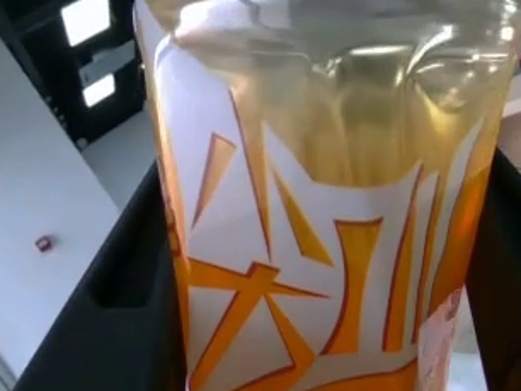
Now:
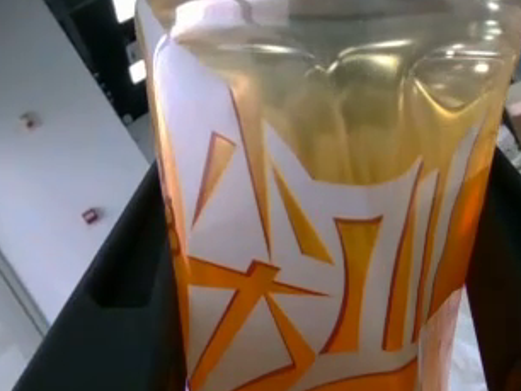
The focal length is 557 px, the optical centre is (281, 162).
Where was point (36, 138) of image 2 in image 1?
out of view
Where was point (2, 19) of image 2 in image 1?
out of view
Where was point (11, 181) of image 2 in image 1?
out of view
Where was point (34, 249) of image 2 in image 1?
out of view
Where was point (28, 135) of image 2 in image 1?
out of view
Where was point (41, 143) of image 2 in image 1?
out of view
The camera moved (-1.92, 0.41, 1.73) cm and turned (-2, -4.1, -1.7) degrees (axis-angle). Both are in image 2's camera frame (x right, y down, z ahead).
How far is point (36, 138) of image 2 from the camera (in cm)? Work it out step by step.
Match in image 1: out of view, so can't triangulate
Depth by eye: about 300.2 cm
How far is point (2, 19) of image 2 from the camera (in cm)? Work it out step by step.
Match in image 1: out of view, so can't triangulate
Depth by eye: about 300.4 cm
